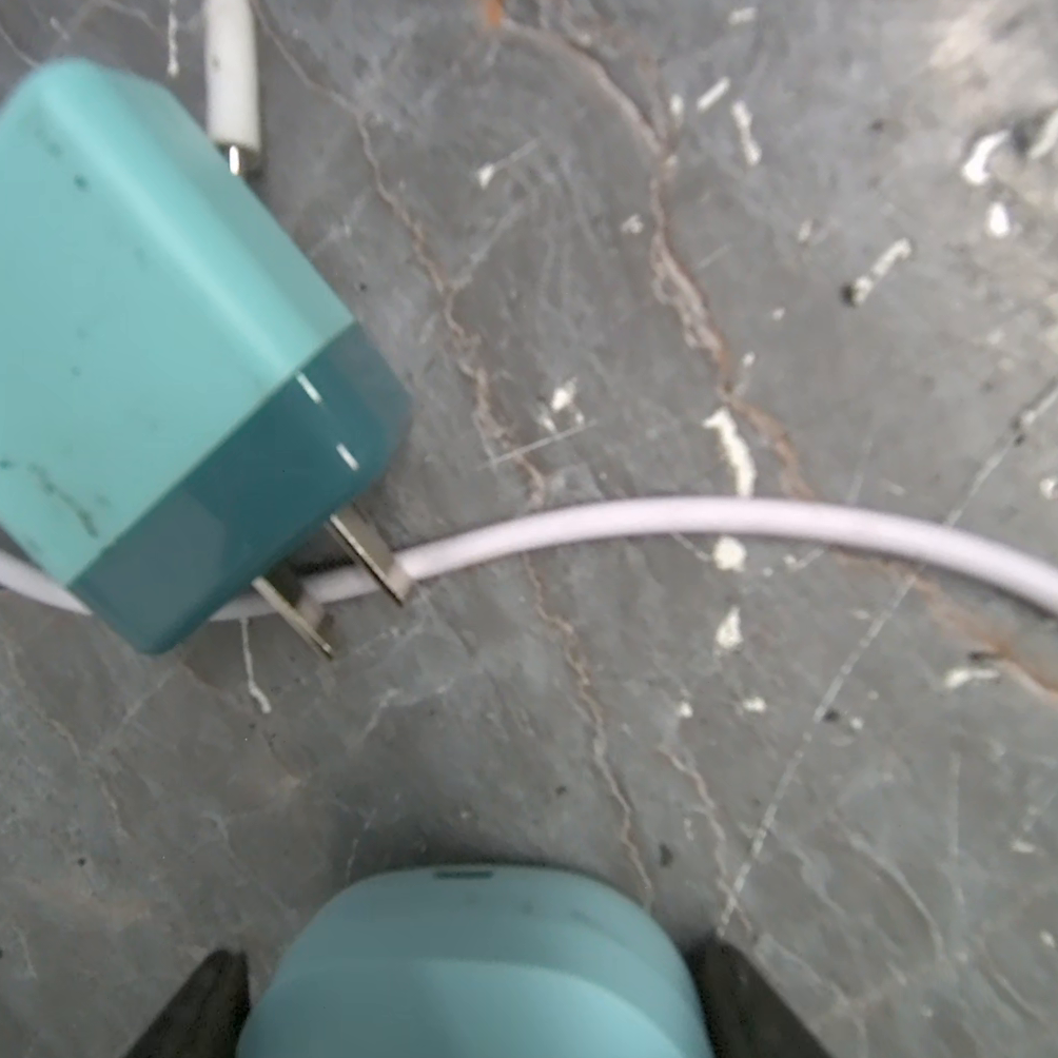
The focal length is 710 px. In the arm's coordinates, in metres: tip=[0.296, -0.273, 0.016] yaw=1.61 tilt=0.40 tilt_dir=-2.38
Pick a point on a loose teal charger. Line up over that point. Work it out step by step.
Loose teal charger: pixel (112, 358)
Spot straight below the gripper: (472, 951)
Gap right in the picture ≈ -0.029 m
Gap up in the picture ≈ 0.071 m
Picture right, in the arm's axes = (cos(yaw), sin(yaw)) = (cos(1.61), sin(1.61)) = (-0.039, 0.999)
Picture up, in the arm's axes = (-sin(yaw), cos(yaw)) = (-0.999, -0.039)
Move = gap right × picture right + gap up × picture up = -0.029 × (-0.039, 0.999) + 0.071 × (-0.999, -0.039) = (-0.070, -0.032) m
Goal = tip + move = (0.296, -0.273) + (-0.070, -0.032) = (0.226, -0.305) m
Distance to move = √((-0.070)² + (-0.032)²) = 0.077 m
Lined up to begin with (within 0.02 m)? 0.077 ≥ 0.02, so no
